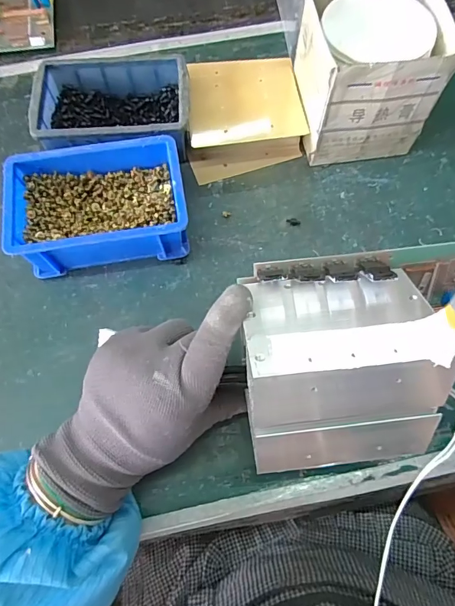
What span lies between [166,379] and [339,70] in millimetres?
264

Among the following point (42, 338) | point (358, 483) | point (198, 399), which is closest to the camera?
point (198, 399)

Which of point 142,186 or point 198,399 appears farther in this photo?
point 142,186

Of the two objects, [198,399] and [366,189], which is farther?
[366,189]

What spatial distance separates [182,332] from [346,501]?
7.02 inches

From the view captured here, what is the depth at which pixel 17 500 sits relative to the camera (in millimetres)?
242

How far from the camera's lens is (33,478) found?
25.0 centimetres

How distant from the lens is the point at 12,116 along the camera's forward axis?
43.6 centimetres

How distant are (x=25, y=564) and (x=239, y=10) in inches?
23.21

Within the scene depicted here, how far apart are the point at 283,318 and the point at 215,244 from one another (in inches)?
5.67

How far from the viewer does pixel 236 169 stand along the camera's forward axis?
1.334ft

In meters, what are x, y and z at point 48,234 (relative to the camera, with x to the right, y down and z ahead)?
(-0.154, -0.059, 0.344)

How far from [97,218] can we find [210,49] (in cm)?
26.8

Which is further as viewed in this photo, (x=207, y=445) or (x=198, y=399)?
(x=207, y=445)

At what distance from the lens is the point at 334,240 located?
37.6cm

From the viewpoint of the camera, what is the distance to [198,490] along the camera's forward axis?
29.6 centimetres

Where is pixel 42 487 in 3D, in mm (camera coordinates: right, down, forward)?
(-113, 113, 245)

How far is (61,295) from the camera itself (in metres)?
0.36

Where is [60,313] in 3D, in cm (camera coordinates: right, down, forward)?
(-14.6, 1.0, 35.0)

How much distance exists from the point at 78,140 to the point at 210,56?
205 mm

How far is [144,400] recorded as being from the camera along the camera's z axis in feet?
0.77

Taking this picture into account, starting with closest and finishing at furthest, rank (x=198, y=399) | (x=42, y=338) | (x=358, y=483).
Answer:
(x=198, y=399) < (x=358, y=483) < (x=42, y=338)

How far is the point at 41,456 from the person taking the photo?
249mm
